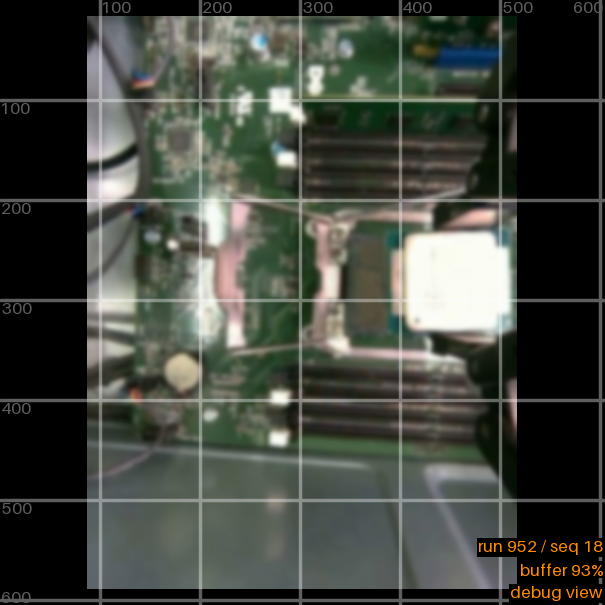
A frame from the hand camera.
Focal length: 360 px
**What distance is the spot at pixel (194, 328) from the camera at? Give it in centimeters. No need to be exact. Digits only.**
19

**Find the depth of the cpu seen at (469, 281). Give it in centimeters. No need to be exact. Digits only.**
15

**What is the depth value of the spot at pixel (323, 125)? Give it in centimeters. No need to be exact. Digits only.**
17

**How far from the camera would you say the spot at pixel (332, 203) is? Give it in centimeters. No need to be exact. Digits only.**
18

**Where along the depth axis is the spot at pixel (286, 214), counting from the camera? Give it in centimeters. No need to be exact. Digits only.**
19

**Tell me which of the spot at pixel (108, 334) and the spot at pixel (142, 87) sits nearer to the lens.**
spot at pixel (142, 87)

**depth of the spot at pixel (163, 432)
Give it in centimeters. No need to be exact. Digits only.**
18

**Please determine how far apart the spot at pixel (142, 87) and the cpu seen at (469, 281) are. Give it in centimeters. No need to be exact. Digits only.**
18

